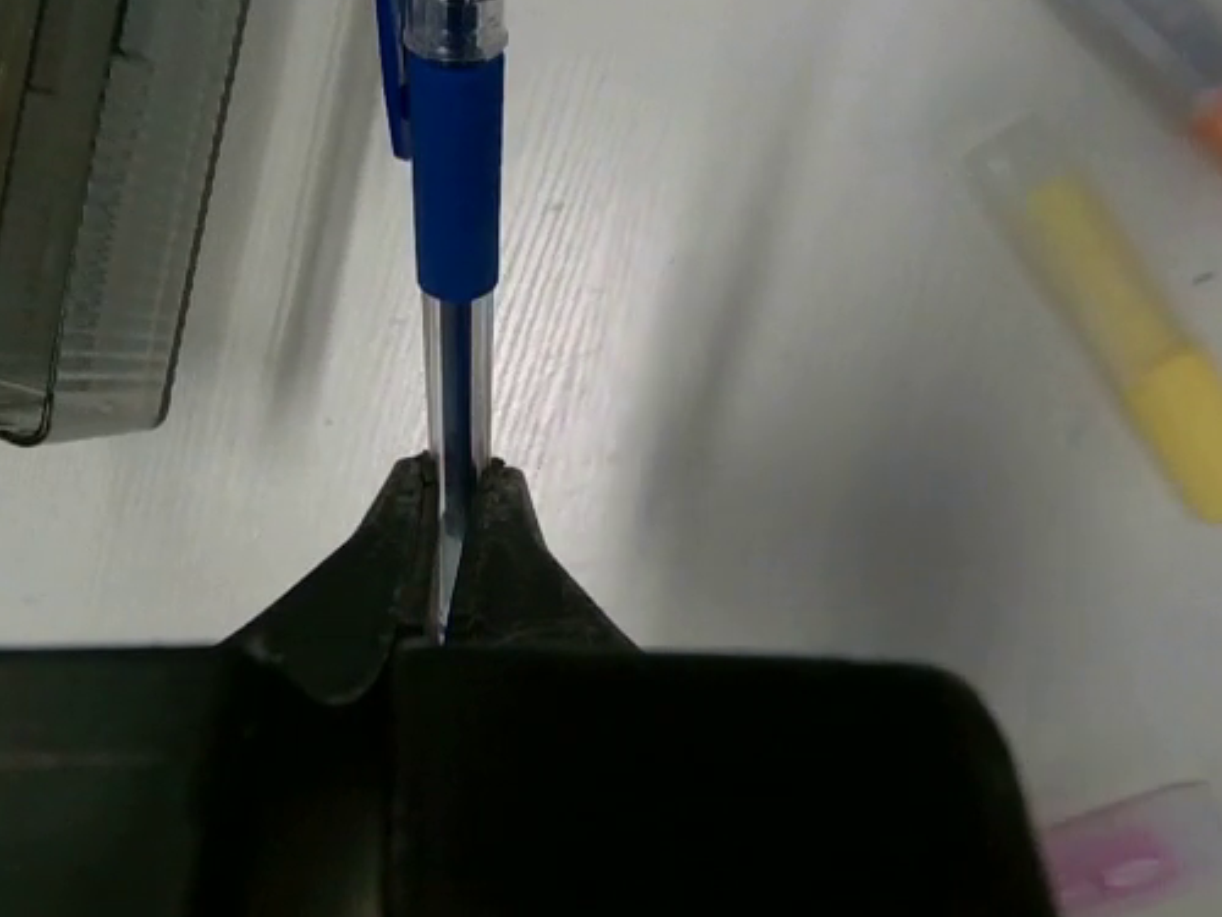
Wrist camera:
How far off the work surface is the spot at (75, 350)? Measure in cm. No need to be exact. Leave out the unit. 10
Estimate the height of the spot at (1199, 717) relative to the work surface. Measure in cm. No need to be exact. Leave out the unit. 0
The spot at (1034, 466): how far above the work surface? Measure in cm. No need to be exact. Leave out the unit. 0
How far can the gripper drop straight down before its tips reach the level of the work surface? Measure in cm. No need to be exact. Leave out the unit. 14
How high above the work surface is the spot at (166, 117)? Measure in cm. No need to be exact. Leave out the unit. 8
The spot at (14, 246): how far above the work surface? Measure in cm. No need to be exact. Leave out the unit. 5
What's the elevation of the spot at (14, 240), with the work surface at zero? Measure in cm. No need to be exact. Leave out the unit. 5
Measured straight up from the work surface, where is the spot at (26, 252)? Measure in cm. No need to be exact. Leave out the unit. 4
